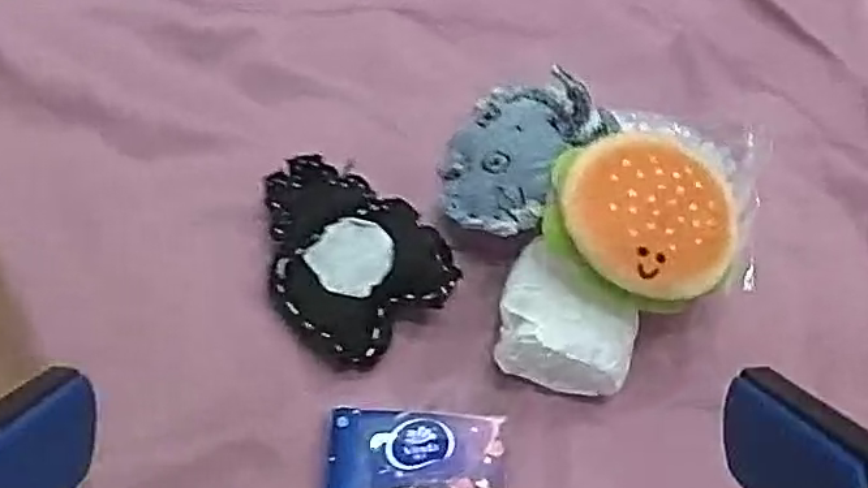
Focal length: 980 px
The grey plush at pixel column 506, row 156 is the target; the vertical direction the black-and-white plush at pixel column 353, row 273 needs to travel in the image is up.
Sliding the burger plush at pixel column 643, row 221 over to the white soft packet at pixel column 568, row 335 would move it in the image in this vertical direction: down.
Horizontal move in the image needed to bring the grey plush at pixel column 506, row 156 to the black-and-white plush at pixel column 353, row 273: left.
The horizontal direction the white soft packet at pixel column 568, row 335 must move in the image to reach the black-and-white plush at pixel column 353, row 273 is left.
